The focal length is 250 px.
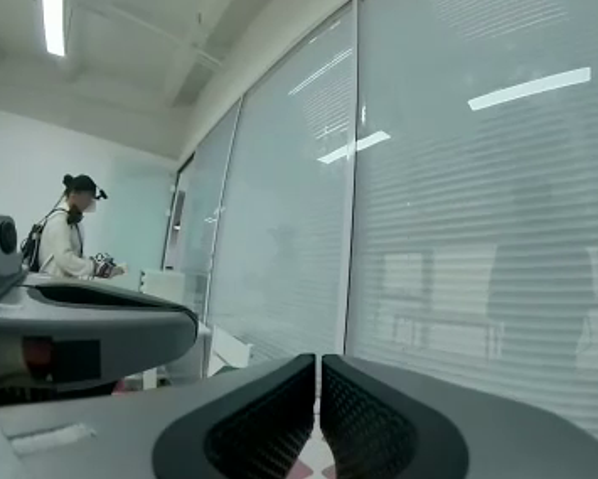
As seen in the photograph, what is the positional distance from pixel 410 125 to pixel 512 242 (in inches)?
15.47

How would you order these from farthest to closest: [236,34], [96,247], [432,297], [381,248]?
1. [96,247]
2. [236,34]
3. [381,248]
4. [432,297]

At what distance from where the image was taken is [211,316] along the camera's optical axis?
56.78 inches

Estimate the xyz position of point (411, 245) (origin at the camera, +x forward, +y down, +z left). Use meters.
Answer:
(0.554, 0.014, -0.261)

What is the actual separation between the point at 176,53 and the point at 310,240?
2.972 meters

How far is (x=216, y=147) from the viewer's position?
75.57 inches

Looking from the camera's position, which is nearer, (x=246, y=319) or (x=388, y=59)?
(x=388, y=59)

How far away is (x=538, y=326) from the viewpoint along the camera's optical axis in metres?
0.321

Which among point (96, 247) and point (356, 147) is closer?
point (356, 147)

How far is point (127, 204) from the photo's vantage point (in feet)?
9.440

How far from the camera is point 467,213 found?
460mm

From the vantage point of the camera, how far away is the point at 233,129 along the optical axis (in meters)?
1.656

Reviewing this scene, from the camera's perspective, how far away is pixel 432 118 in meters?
0.549

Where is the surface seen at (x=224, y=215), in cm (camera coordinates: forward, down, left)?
(149.3, -14.4, 44.1)

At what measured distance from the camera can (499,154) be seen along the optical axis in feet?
1.361

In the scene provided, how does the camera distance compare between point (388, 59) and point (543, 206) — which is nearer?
point (543, 206)

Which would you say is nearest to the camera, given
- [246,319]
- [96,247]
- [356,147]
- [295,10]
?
[356,147]

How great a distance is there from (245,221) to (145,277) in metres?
0.817

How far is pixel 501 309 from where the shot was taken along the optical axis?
1.245 feet

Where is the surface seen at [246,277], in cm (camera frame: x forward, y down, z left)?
(116.1, 17.4, 24.1)

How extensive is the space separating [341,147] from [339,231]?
282 mm

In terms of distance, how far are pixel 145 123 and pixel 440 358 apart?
393.9 centimetres

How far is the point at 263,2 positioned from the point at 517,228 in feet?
8.801
